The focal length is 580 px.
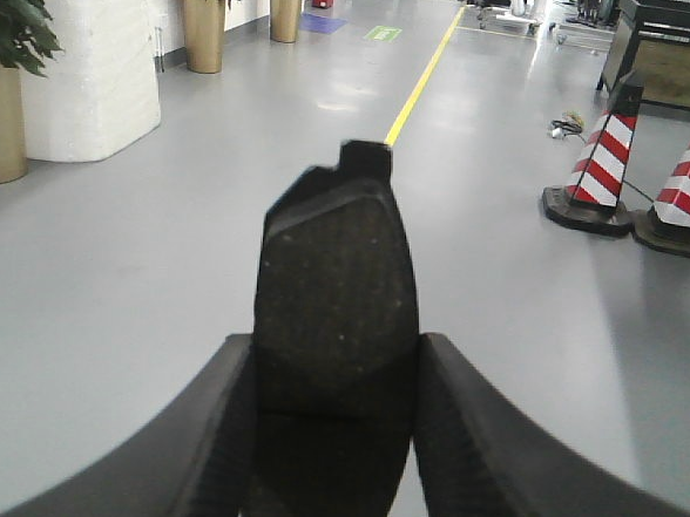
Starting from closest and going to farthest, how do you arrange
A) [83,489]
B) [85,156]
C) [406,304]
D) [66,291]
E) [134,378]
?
[83,489] → [406,304] → [134,378] → [66,291] → [85,156]

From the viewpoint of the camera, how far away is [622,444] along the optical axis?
1556 millimetres

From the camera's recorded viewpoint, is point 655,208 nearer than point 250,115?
Yes

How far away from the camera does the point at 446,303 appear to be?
1.993m

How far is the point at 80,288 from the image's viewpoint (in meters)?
1.828

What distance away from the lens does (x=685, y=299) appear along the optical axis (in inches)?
86.42

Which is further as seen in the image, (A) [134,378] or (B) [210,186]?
(B) [210,186]

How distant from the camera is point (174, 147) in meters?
2.864

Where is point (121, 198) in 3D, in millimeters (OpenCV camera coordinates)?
(-913, -245, 2356)

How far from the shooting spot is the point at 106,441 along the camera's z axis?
1.358 metres

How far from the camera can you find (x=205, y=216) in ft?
7.544

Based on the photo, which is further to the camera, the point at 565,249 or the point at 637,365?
the point at 565,249

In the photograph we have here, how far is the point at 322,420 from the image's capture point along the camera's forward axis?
0.416ft

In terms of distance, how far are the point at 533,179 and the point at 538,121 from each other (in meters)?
1.042

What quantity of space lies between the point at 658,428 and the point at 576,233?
109.7 centimetres

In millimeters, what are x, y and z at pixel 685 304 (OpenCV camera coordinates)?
(1245, 166, 2164)

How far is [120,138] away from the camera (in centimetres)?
272.8

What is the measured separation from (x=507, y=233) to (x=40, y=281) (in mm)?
1781

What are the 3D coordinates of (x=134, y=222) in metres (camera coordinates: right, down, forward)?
(-0.803, -0.139, 2.203)

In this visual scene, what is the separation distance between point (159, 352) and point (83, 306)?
32.3cm

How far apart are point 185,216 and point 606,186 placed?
178.8 centimetres

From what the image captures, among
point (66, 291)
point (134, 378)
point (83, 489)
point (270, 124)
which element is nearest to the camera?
point (83, 489)

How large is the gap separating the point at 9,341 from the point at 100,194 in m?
0.922
